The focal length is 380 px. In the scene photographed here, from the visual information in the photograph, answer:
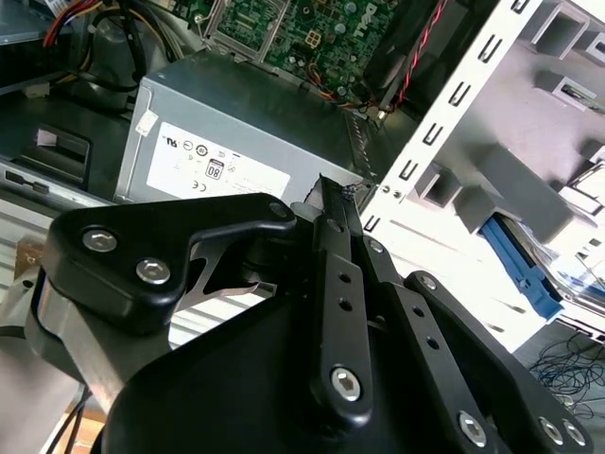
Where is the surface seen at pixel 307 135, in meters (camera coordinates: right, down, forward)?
(0.004, -0.056, 0.234)

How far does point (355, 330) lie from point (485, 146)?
34.3cm

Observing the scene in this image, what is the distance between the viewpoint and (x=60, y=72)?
316 mm

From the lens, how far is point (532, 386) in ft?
0.285

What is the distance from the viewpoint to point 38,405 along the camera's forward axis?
1.267 ft

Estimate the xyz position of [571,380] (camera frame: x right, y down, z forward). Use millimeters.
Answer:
(1282, 739, 1756)

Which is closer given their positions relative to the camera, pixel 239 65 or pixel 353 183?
pixel 353 183

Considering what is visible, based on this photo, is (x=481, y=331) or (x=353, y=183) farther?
(x=353, y=183)

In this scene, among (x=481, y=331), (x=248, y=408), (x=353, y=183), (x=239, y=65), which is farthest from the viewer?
(x=239, y=65)

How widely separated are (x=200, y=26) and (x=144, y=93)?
141mm

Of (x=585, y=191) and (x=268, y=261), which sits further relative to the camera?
(x=585, y=191)

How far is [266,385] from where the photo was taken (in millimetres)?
66

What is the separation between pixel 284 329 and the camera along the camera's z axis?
80 mm

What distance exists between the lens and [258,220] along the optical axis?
103mm

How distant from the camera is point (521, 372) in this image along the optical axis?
0.090 metres

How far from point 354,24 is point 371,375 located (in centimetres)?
29.9

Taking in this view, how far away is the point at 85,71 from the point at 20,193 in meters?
0.156

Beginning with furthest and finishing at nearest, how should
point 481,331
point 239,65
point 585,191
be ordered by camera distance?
point 585,191 > point 239,65 > point 481,331

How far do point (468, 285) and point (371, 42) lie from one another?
0.312 m

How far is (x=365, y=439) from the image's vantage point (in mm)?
63

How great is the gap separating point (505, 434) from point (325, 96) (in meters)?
0.301

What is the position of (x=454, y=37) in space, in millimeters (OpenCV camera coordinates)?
(72, -89, 176)

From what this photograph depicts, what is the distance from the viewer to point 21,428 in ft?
1.237
